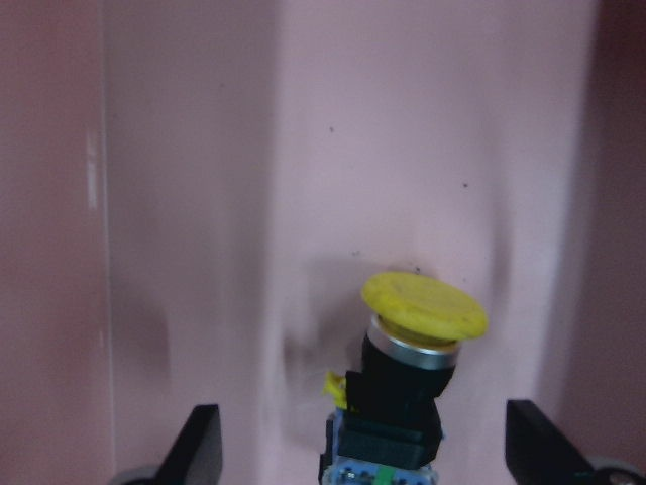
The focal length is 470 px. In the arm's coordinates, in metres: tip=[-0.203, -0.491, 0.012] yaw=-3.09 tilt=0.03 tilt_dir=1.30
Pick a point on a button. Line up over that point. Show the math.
Button: at (410, 363)
Going straight down, the gripper lands at: (359, 412)
Offset right in the picture: about 0.014 m
Offset up in the picture: about 0.026 m
Picture right, in the arm's axes = (cos(yaw), sin(yaw)) = (cos(-3.09), sin(-3.09)) = (-0.999, -0.052)
Picture up, in the arm's axes = (-sin(yaw), cos(yaw)) = (0.052, -0.999)
Move = offset right * picture right + offset up * picture up = 0.014 * (-0.999, -0.052) + 0.026 * (0.052, -0.999) = (-0.013, -0.027) m
Target = tip + move = (-0.203, -0.491) + (-0.013, -0.027) = (-0.216, -0.518) m
Distance to move = sqrt((-0.013)^2 + (-0.027)^2) = 0.030 m
Lined up already (within 0.02 m)? 0.030 >= 0.02, so no
